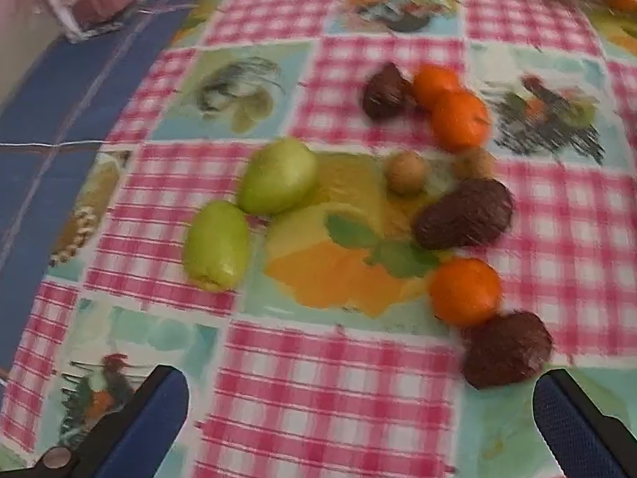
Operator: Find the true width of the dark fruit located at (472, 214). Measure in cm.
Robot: 3.2 cm
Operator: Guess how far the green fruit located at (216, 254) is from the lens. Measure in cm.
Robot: 20.1 cm
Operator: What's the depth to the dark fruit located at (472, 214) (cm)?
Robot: 20.1 cm
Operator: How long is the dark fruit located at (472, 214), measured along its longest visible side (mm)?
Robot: 51 mm
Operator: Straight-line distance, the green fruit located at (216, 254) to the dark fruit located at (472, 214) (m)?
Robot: 0.130 m
